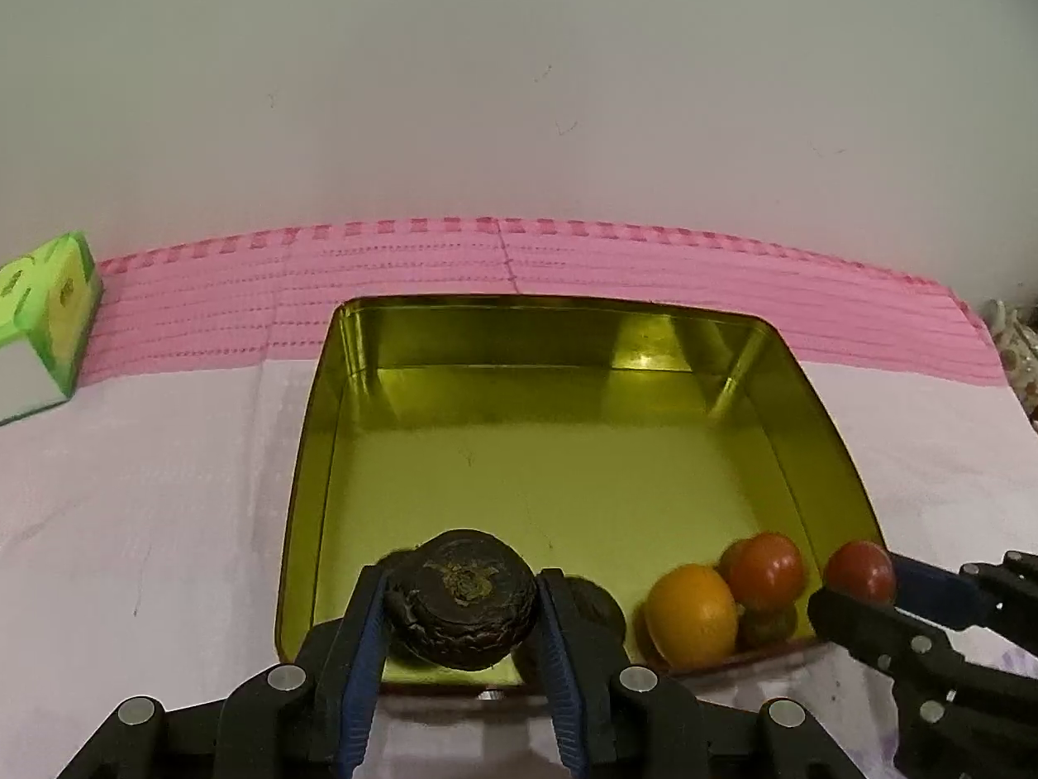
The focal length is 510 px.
[request] To tow the dark wrinkled fruit at (459, 599) farther from the tomato at (767, 570), which way should the robot drag it, right or left?
A) left B) right
[reply] A
[request] When swapping the tomato at (767, 570) and the dark wrinkled fruit at (459, 599), which object travels toward the right of the frame: the tomato at (767, 570) or the dark wrinkled fruit at (459, 599)?
A) the dark wrinkled fruit B) the tomato
[reply] A
